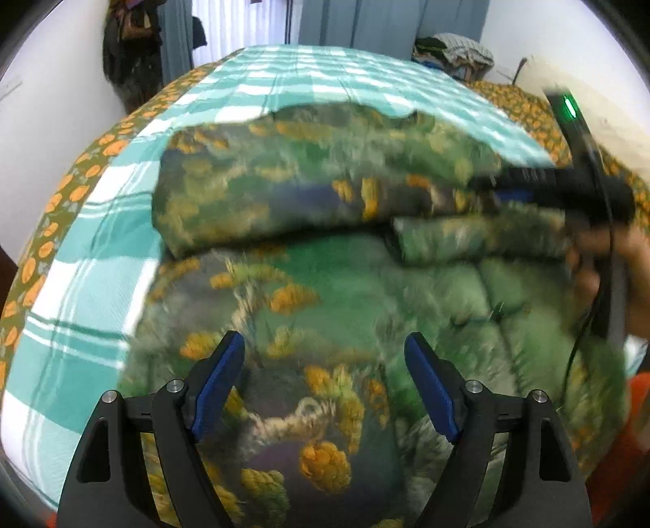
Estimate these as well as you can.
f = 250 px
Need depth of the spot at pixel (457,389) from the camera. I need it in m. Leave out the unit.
0.072
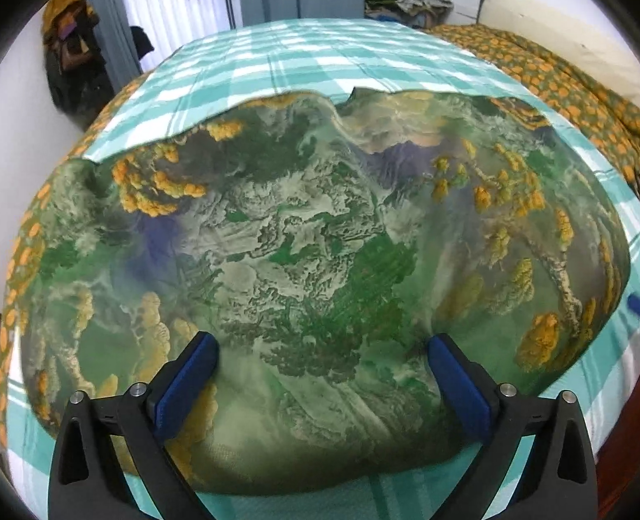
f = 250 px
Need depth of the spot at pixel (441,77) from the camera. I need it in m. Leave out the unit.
0.389
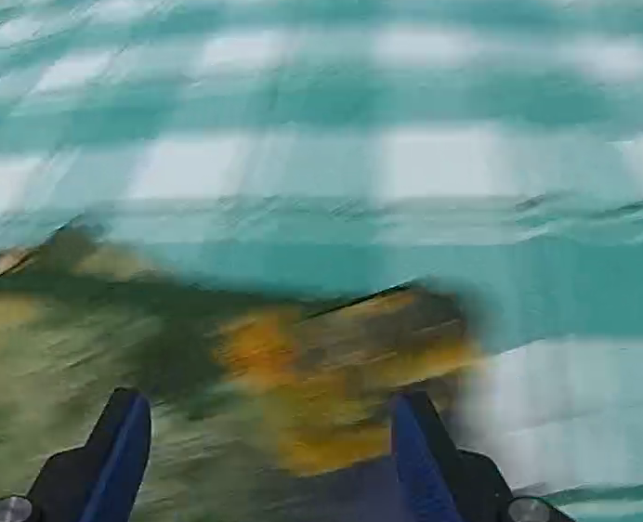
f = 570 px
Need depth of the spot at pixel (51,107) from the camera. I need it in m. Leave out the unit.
0.482
